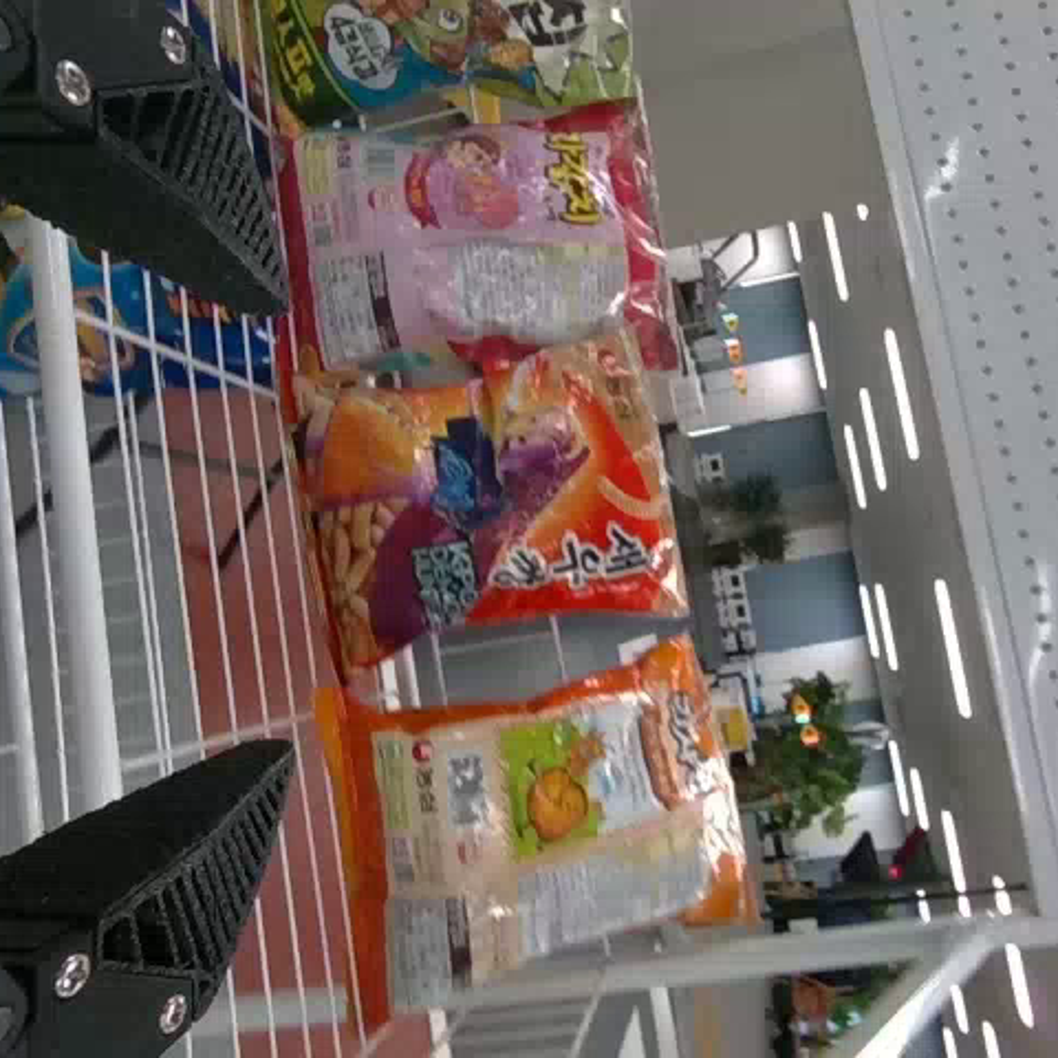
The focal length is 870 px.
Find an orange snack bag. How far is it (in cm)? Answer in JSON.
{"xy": [523, 832], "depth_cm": 43.0}
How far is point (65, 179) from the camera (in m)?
0.118
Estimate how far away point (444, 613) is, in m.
0.445
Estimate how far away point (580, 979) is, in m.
0.491
